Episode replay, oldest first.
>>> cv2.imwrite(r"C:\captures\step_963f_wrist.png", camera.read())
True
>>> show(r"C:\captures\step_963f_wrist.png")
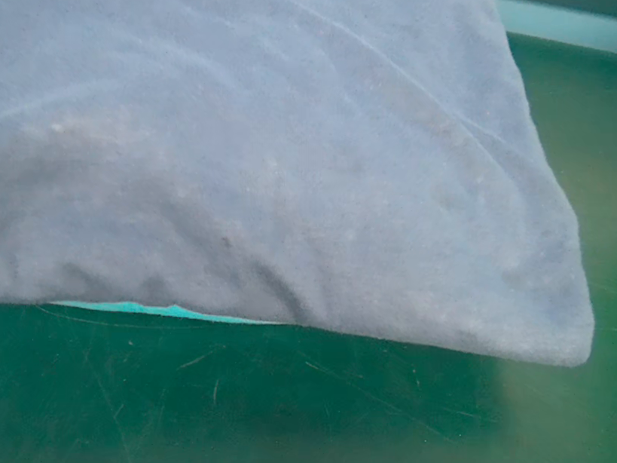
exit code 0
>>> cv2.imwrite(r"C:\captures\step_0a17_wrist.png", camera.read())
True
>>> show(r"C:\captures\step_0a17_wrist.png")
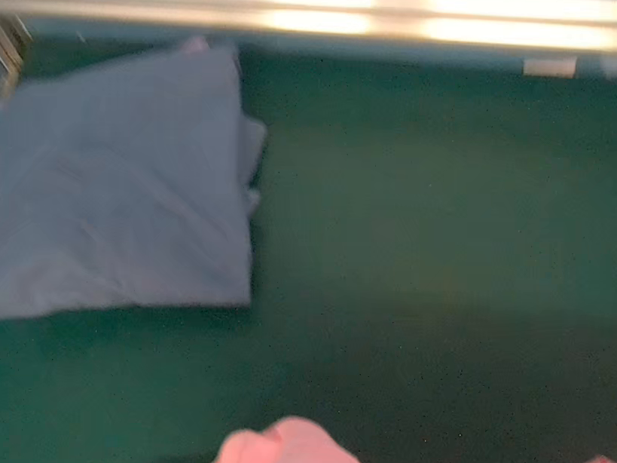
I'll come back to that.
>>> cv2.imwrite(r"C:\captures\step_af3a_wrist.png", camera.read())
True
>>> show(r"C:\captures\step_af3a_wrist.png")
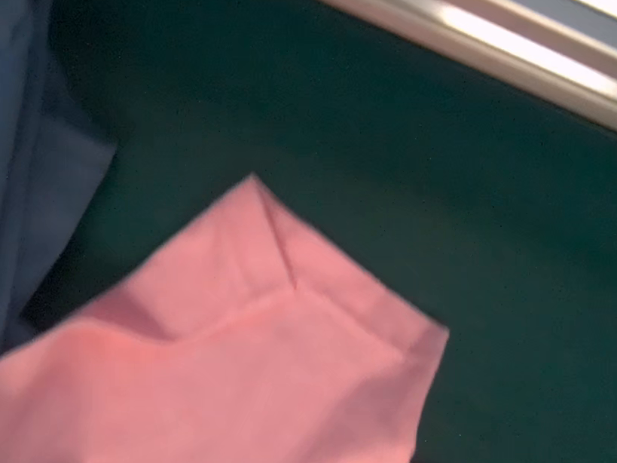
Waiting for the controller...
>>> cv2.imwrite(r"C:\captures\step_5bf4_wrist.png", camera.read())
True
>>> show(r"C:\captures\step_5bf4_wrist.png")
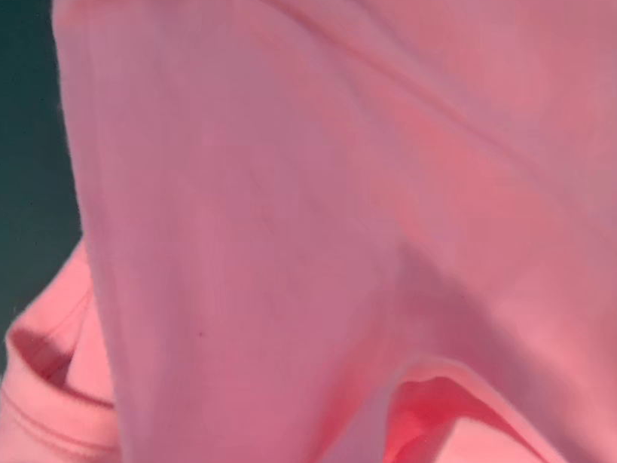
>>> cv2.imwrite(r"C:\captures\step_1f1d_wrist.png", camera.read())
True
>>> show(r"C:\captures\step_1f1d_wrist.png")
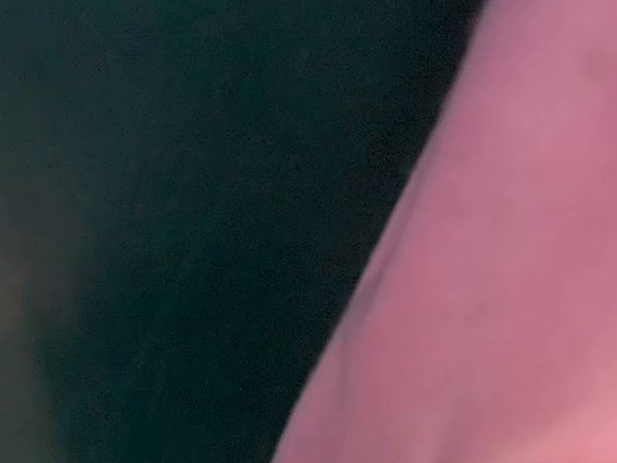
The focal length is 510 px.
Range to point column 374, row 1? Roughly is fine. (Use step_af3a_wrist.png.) Depth: 23 cm.
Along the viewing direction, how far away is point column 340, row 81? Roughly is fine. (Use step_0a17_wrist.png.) I'd estimate 53 cm.
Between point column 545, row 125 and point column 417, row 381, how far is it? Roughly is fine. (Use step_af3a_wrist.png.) 14 cm
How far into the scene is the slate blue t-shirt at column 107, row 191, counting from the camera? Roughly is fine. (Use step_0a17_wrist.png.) Roughly 41 cm from the viewpoint.
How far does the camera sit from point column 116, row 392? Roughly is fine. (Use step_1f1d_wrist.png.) Around 8 cm.
